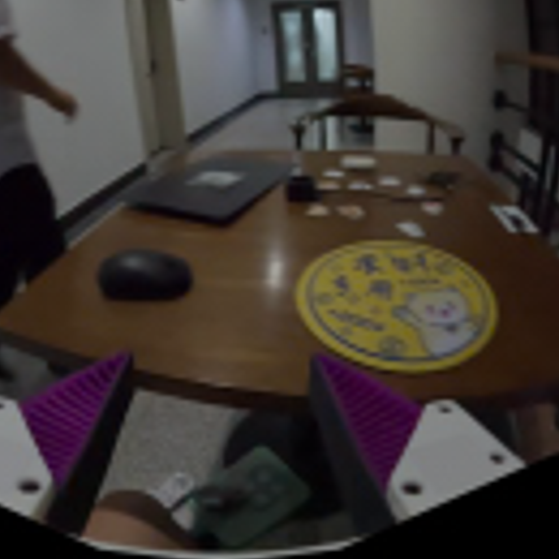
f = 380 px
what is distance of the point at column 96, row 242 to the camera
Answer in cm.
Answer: 47.3 centimeters
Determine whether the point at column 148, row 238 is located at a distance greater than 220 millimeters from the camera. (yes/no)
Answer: yes
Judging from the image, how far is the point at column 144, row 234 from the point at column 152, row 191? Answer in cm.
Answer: 15.4 centimeters
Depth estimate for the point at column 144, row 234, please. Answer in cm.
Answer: 49.2 centimeters
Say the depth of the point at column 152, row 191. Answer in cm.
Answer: 61.3 centimeters
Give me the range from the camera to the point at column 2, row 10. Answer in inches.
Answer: 16.5 inches
